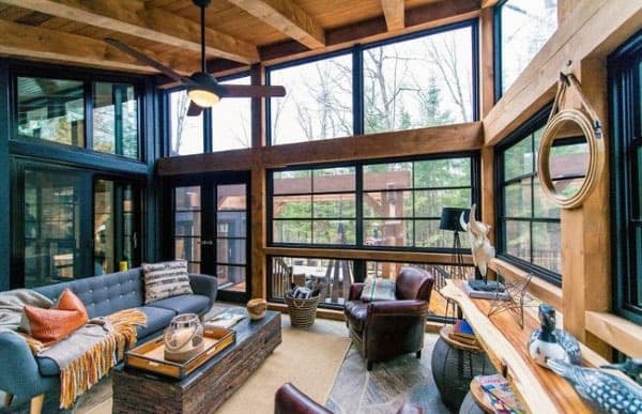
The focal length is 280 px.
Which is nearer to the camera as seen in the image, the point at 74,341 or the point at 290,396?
the point at 290,396

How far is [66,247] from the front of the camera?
3.93 m

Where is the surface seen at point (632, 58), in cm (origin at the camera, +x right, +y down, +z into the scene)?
(145, -69, 132)

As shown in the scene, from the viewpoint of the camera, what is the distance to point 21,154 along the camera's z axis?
3.47m

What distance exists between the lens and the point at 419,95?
11.8 feet

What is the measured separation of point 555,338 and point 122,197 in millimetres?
5620

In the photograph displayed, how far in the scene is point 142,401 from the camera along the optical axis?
5.80ft

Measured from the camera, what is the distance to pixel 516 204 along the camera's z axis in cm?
266

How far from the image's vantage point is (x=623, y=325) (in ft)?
4.02

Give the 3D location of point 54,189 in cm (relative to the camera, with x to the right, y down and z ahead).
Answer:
(-364, -23, 384)

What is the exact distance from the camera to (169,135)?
5.21 metres

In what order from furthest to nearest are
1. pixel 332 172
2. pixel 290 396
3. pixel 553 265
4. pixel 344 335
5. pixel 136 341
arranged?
pixel 332 172
pixel 344 335
pixel 136 341
pixel 553 265
pixel 290 396

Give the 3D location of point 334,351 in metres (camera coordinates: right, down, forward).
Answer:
(0.14, 1.51, 2.95)

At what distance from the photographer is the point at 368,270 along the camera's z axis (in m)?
3.88

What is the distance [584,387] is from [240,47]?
462 centimetres

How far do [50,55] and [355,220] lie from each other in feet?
13.6

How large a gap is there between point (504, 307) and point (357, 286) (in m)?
1.68

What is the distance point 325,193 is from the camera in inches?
161

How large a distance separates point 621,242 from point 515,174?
1461 millimetres

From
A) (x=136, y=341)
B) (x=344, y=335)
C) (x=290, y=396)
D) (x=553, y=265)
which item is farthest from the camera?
(x=344, y=335)

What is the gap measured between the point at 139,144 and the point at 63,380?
13.1 feet

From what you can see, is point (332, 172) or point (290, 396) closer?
point (290, 396)

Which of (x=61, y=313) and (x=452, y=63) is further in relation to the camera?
(x=452, y=63)
